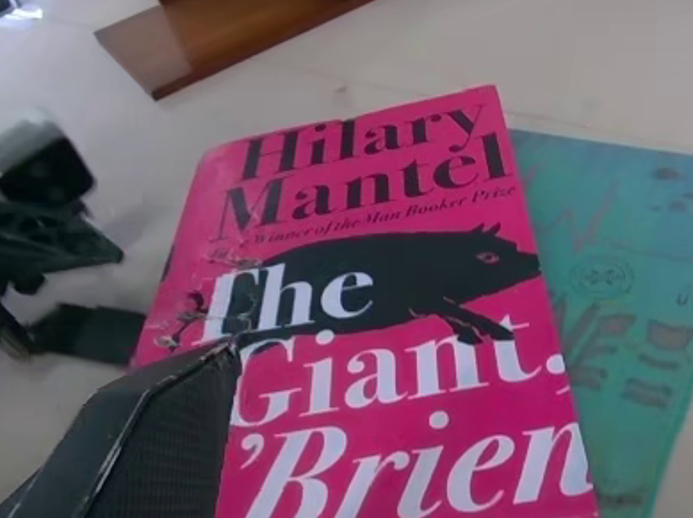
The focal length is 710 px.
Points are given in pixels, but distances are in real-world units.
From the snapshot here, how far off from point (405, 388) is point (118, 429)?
15.6 centimetres

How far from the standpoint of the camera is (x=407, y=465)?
0.652 feet

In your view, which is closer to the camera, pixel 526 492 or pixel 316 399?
pixel 526 492

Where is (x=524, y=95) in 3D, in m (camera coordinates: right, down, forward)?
(0.109, -0.100, 0.421)

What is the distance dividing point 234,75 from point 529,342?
38.3 centimetres

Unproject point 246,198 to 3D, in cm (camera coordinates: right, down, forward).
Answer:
(-4.4, -2.7, 32.4)

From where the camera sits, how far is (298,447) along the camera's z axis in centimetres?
21.4

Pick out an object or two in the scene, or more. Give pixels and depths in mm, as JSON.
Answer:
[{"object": "book", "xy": [376, 326], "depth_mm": 243}]

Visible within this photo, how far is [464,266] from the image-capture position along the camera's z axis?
25.2 centimetres

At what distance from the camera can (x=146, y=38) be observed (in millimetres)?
613

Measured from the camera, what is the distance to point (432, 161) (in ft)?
1.005

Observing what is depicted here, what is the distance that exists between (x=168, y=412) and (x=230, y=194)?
25.6 cm

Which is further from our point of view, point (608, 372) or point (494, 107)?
point (494, 107)

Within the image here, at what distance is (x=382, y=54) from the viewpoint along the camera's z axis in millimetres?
503

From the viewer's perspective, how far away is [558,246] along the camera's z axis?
28.5 centimetres

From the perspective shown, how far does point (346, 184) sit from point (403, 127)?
4.5cm

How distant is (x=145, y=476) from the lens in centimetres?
7.2

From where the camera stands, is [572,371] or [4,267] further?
[4,267]
